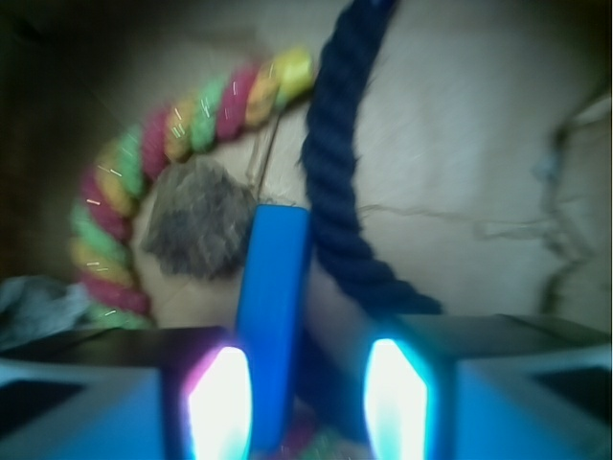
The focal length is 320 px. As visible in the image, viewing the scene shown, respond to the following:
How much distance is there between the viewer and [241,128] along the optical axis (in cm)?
10.8

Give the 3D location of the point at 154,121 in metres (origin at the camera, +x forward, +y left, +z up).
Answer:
(0.101, 0.045, 0.037)

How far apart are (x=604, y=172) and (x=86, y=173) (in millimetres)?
192

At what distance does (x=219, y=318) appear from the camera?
0.120 m

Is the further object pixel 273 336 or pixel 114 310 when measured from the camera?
pixel 114 310

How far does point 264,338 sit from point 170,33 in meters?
0.111

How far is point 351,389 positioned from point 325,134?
0.292ft

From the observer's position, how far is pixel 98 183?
0.105m

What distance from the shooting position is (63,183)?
0.120 meters

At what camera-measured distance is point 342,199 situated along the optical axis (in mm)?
102

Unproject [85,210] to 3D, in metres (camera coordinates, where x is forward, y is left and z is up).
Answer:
(0.107, 0.072, 0.008)

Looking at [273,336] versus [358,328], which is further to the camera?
[358,328]

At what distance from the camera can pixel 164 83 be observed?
113mm

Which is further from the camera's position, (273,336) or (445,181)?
(445,181)

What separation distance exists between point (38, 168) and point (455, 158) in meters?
0.158

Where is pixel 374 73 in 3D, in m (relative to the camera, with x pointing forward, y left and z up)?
(0.107, -0.029, 0.056)

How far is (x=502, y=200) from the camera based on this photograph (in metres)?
0.107

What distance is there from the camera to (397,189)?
0.111 meters

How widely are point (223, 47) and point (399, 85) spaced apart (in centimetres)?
6.4

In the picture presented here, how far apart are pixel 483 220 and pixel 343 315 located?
0.060 metres

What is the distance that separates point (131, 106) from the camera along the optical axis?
0.115 meters
